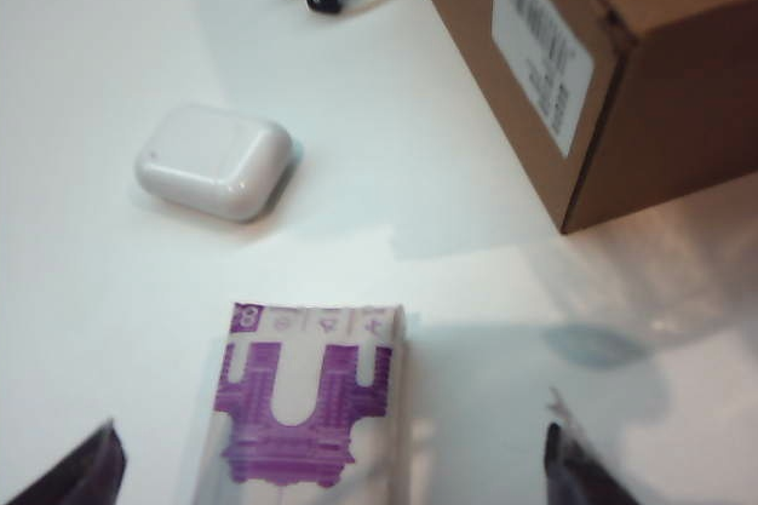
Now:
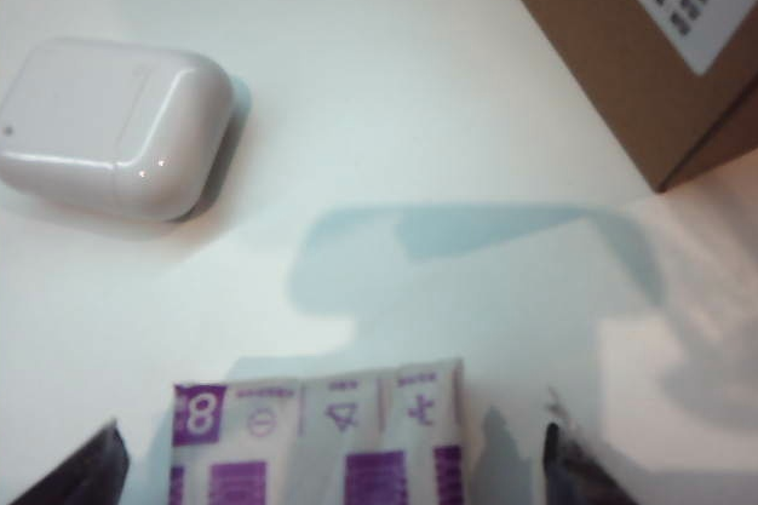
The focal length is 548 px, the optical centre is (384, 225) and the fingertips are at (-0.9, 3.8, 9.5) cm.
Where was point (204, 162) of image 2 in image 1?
[268, 187]
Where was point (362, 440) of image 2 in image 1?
[337, 338]
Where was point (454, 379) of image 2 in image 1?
[395, 314]
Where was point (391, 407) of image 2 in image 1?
[356, 323]
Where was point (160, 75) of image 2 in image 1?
[249, 132]
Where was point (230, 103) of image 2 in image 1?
[289, 155]
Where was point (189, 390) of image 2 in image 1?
[243, 305]
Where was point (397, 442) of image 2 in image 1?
[356, 341]
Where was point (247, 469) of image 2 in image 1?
[270, 346]
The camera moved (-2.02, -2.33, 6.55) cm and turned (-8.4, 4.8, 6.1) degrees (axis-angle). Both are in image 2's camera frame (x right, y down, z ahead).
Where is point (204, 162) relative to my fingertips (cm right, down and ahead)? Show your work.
In image 1: (268, 187)
Lens distortion: small
With the camera's turn undone = (268, 187) rotated by (8.4, -4.8, -6.1) degrees = (208, 119)
Shift in y = 119 − 162 = -43 px
Pixels from centre = 119 − 225 = -106 px
Depth = (focal length × move down − pixels from centre × move ahead) ÷ shift = (548 × (-2.33) − (-106) × 6.55) ÷ (-43) = (-1276.84 − (-694.3)) ÷ (-43) = -582.54 ÷ (-43) = 13.5 cm
Right of the camera = (x − centre x) × depth ÷ focal length = (204 − 384) × 13.5 ÷ 548 = -4.4 cm
Down from the camera = (y − centre y) × depth ÷ focal length = (162 − 225) × 13.5 ÷ 548 = -1.6 cm
Offset = (right, down, depth) − fingertips = (-4.4, -1.6, 13.5) − (-0.9, 3.8, 9.5) = (-3.5, -5.4, 4.0) cm
If I closed now, would that point be between the fingertips? no
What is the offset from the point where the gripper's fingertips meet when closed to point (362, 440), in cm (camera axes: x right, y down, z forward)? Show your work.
In image 1: (337, 338)
Lens distortion: small
With the camera's turn undone = (337, 338) rotated by (8.4, -4.8, -6.1) degrees = (300, 264)
Shift in y = 264 − 440 = -176 px
Pixels from centre = 264 − 225 = 39 px
Depth = (focal length × move down − pixels from centre × move ahead) ÷ shift = (548 × (-2.33) − 39 × 6.55) ÷ (-176) = (-1276.84 − 255.45) ÷ (-176) = -1532.29 ÷ (-176) = 8.7 cm
Right of the camera = (x − centre x) × depth ÷ focal length = (362 − 384) × 8.7 ÷ 548 = -0.3 cm
Down from the camera = (y − centre y) × depth ÷ focal length = (440 − 225) × 8.7 ÷ 548 = 3.4 cm
Offset = (right, down, depth) − fingertips = (-0.3, 3.4, 8.7) − (-0.9, 3.8, 9.5) = (0.6, -0.4, -0.8) cm
If I closed now, would that point be between the fingertips? yes
